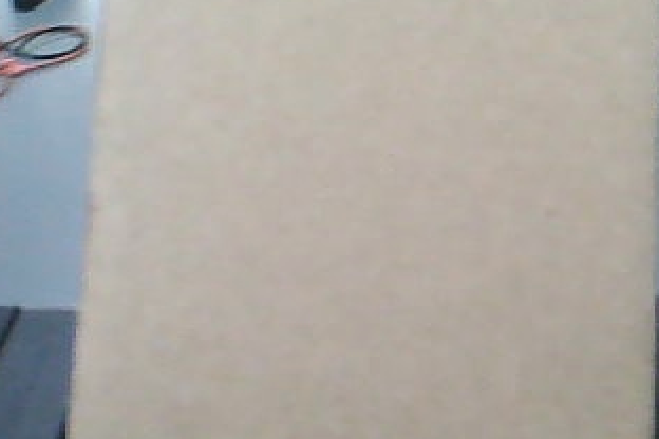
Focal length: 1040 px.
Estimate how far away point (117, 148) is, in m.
0.079
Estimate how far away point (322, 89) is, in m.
0.081
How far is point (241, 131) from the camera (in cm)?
8.0
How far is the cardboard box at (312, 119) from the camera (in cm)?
8.1
